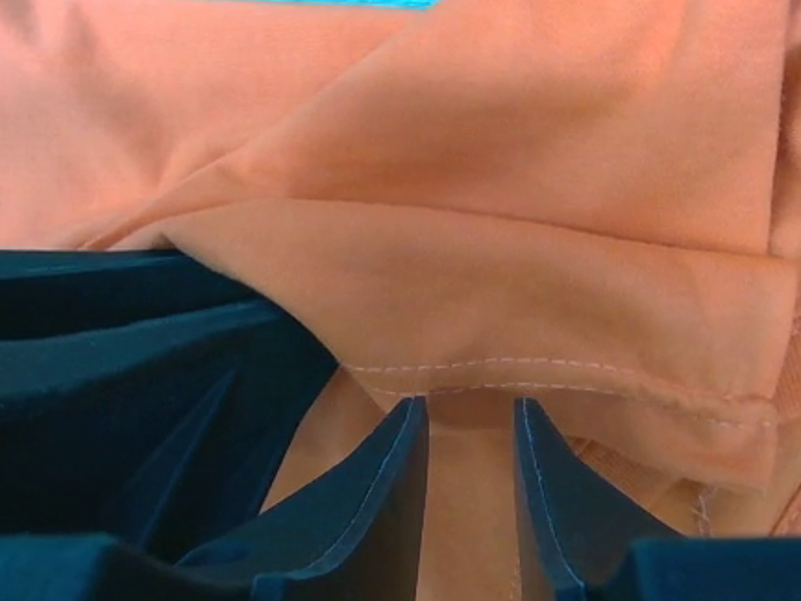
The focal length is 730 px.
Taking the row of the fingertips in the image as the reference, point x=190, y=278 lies above it.
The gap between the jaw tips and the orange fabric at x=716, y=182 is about 6.8 centimeters.
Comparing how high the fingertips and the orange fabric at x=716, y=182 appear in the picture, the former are lower.
